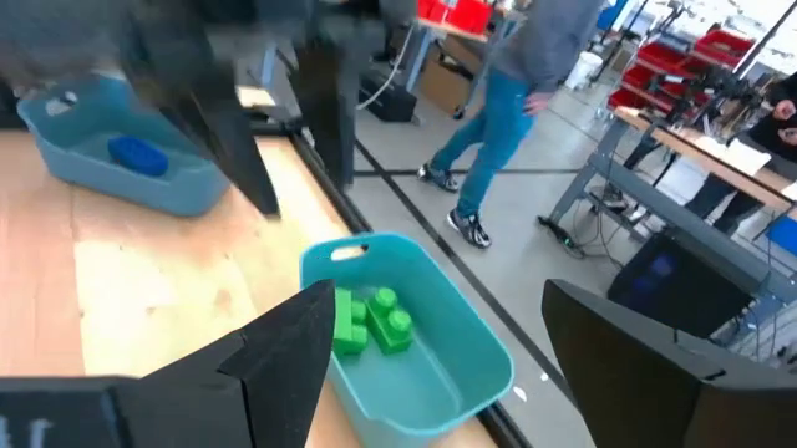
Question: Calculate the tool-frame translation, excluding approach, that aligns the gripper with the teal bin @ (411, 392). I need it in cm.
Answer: 0.1 cm left and 23.1 cm down

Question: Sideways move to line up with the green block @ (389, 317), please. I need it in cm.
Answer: 2.3 cm left

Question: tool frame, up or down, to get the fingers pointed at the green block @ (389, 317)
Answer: down

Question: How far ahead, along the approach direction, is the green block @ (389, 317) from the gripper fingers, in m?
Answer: about 0.253 m

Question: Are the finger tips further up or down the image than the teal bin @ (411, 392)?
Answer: up

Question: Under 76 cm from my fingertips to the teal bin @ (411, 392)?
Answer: yes

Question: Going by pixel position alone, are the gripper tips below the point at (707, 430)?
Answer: no

